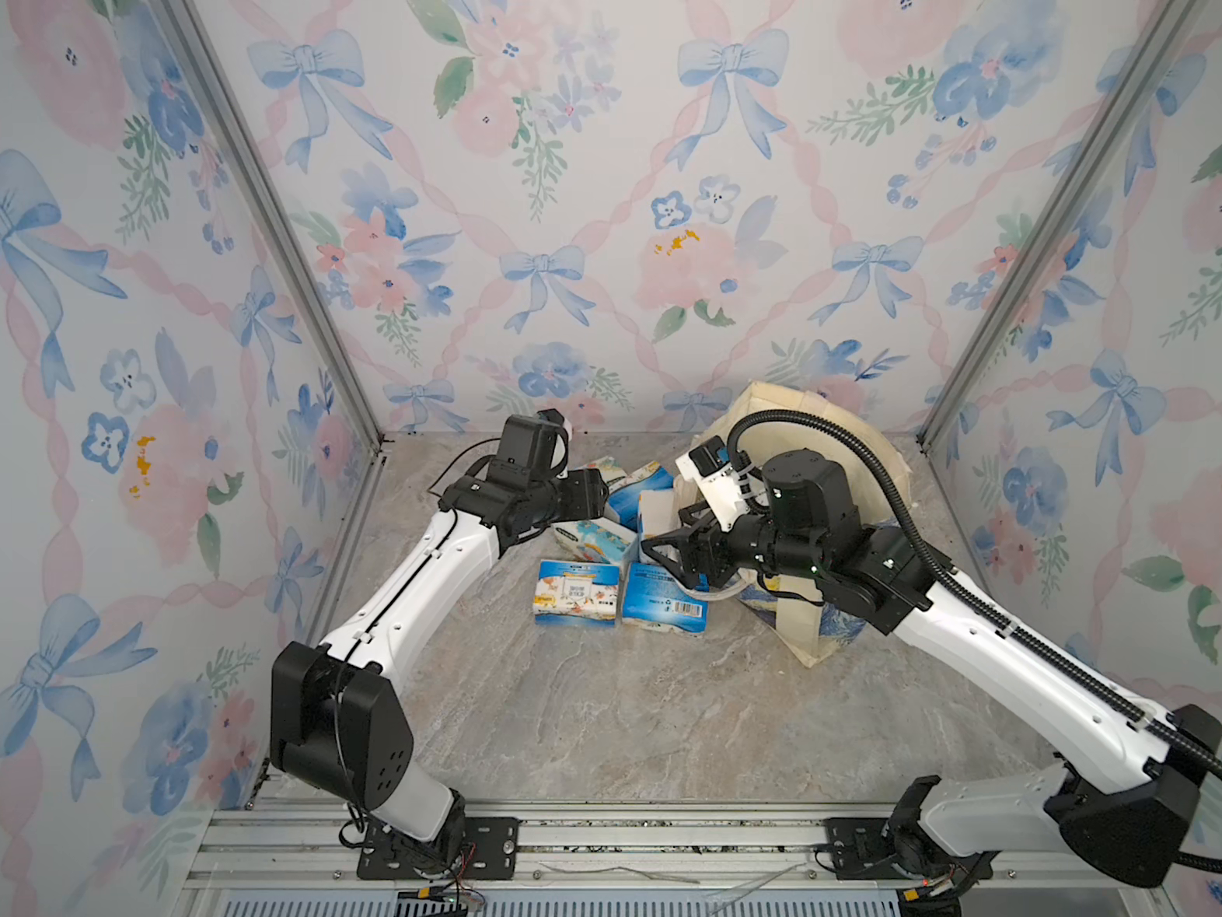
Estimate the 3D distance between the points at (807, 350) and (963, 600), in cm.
74.7
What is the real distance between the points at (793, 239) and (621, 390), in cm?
42.1
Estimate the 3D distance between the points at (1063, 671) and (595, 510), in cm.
50.0
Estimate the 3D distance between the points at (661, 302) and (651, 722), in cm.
70.9
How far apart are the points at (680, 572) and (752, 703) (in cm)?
38.4
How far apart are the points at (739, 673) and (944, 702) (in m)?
0.310
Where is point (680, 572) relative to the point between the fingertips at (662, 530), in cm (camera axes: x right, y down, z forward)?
1.3, 4.1, -7.4
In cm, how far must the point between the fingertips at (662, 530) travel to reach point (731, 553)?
11.0
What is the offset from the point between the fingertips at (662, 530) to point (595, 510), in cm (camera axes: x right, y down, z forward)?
-8.3, -2.1, 7.0
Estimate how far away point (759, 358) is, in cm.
112.7
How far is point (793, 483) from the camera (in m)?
0.503
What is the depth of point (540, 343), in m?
1.102
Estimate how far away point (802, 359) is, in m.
1.131
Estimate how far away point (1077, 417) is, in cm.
87.5
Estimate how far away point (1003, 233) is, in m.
0.935
